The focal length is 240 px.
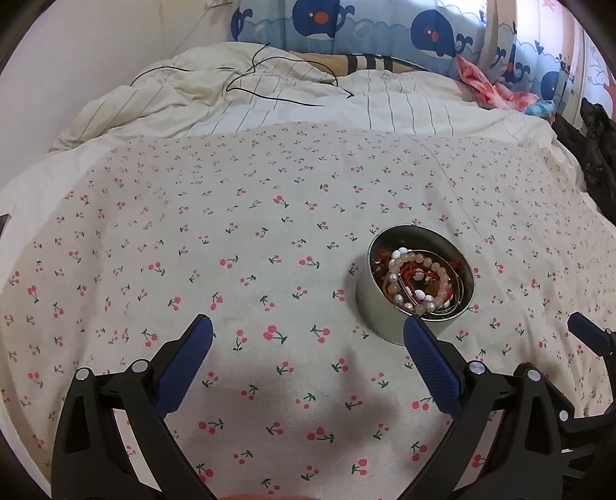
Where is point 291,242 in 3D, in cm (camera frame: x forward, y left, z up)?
(23.7, 1.5, 0.8)

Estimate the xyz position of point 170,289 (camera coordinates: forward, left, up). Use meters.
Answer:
(0.202, 0.132, -0.038)

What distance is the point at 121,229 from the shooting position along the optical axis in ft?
0.810

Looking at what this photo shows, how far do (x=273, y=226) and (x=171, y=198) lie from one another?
0.511ft

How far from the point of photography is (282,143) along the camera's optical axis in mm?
383

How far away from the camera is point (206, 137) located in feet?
1.401

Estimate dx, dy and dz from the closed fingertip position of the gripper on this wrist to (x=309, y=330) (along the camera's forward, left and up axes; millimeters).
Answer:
(49, -3, -28)

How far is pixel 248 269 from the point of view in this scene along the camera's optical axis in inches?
8.49

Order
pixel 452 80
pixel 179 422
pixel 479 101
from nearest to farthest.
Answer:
pixel 179 422, pixel 479 101, pixel 452 80

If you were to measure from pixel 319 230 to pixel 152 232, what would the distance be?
0.202 metres

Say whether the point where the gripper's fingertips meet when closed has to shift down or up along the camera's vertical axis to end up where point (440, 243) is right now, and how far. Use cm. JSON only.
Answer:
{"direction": "up", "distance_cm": 4.2}

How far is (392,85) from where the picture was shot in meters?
0.575

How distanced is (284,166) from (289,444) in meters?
0.329

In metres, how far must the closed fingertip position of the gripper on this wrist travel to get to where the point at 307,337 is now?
0.055

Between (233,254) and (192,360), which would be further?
(233,254)

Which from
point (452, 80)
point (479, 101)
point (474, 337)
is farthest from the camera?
point (452, 80)

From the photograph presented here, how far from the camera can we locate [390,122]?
1.499 feet

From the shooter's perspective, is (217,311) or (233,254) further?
(233,254)

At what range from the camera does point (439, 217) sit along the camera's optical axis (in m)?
0.266

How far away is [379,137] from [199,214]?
354mm

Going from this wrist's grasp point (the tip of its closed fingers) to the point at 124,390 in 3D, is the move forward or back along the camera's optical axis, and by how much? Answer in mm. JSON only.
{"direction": "back", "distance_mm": 87}

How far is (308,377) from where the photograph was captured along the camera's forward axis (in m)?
0.155

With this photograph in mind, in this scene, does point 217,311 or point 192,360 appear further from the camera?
point 217,311

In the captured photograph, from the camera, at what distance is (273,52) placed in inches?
24.52

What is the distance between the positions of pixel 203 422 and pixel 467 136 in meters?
0.694

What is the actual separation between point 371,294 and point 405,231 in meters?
0.074

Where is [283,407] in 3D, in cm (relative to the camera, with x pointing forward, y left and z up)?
(14.2, 1.7, -11.1)
